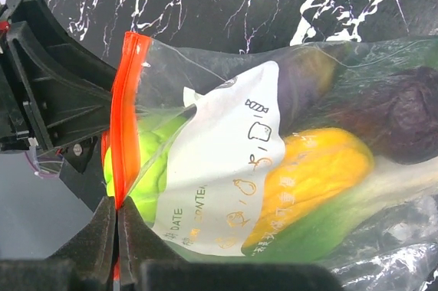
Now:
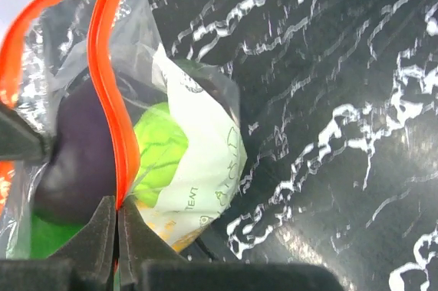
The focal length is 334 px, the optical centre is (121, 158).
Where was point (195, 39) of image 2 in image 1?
out of view
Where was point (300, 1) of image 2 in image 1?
out of view
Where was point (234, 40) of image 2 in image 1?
out of view
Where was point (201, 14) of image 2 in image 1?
out of view
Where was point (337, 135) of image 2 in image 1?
[311, 34]
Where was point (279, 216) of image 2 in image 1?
hidden
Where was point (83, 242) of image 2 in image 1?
on the gripper
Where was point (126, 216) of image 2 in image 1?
on the gripper
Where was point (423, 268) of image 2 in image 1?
out of view
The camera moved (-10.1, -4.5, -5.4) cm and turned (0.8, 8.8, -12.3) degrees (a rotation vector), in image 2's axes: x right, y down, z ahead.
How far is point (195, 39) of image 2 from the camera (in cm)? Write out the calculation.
Match in image 1: out of view, so can't triangulate
Estimated depth ≈ 47.5 cm
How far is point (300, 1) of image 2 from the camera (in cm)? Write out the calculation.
Match in image 1: out of view, so can't triangulate
Estimated depth ≈ 39.5 cm
